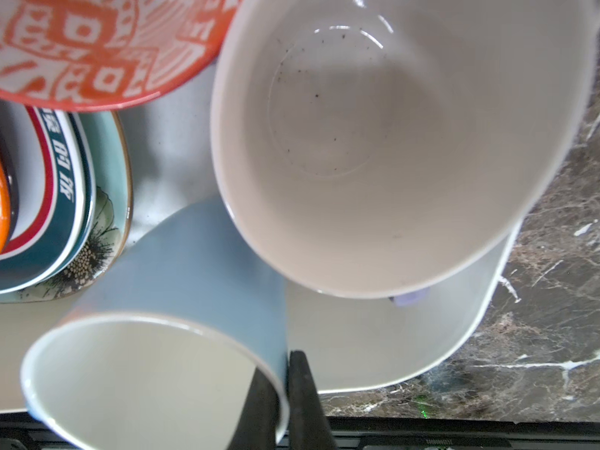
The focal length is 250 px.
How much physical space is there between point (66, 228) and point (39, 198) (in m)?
0.022

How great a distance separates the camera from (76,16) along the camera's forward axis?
0.245 feet

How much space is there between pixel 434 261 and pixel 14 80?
0.127m

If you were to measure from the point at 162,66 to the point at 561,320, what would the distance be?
1.129ft

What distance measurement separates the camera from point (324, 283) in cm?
8.1

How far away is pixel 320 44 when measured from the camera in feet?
0.405

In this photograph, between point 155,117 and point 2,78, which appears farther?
point 155,117

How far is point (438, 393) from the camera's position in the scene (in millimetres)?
291

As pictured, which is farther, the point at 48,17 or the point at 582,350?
the point at 582,350

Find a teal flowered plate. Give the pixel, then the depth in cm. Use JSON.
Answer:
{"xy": [102, 218], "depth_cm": 13.7}

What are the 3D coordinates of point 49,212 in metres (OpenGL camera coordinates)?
(-0.135, 0.006, -0.127)

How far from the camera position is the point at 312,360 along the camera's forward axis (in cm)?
14.4

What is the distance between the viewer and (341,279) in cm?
8.4

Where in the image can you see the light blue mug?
(177, 273)

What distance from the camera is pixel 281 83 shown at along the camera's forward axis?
130 millimetres

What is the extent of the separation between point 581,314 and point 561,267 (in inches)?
2.61

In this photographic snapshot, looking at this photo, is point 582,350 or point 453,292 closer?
point 453,292

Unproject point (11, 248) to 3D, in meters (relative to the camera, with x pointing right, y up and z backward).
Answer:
(-0.168, -0.013, -0.136)

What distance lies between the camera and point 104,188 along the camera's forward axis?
128mm
